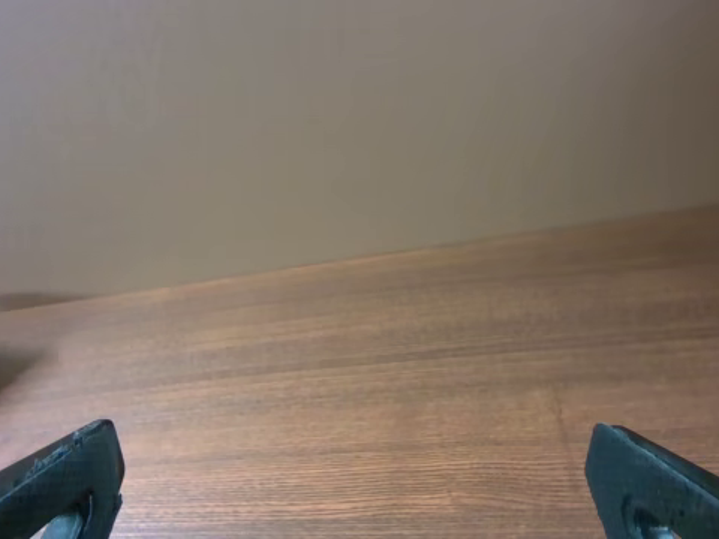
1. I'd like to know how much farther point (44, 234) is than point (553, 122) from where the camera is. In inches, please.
5.5
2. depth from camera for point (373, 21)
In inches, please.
19.6
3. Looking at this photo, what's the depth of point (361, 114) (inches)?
21.6
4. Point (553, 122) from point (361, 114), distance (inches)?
8.4
